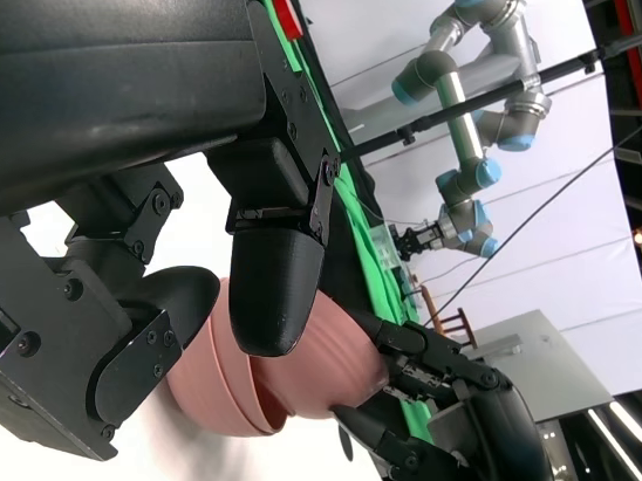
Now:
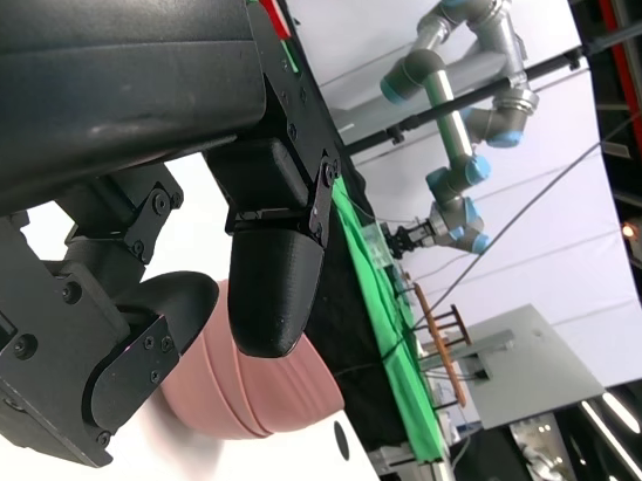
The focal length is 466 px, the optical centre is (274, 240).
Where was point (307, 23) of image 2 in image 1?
[319, 23]
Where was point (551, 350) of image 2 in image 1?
[558, 356]
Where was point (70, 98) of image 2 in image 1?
on the gripper
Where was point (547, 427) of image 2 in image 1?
[552, 434]
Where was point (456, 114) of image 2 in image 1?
[467, 116]
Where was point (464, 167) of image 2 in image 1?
[474, 170]
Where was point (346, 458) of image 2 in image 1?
[350, 459]
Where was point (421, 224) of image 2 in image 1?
[429, 226]
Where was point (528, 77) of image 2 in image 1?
[542, 80]
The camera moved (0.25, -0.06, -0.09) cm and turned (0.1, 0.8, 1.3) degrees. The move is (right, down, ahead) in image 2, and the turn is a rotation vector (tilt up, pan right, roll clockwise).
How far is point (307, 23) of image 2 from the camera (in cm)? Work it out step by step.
Match in image 1: (319, 23)
Lens distortion: small
Without the rotation = (319, 23) rotated by (-0.1, -0.8, -1.3) degrees = (307, 23)
Parallax in x = 307 - 307 = 0 px, too small to triangulate
Estimated depth ~ 186.8 cm
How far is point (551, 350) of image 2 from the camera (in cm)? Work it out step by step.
Match in image 1: (558, 356)
Lens distortion: small
Without the rotation = (558, 356) rotated by (-0.1, -0.8, -1.3) degrees = (552, 350)
Parallax in x = 552 - 551 = 1 px, too small to triangulate
Estimated depth ~ 156.3 cm
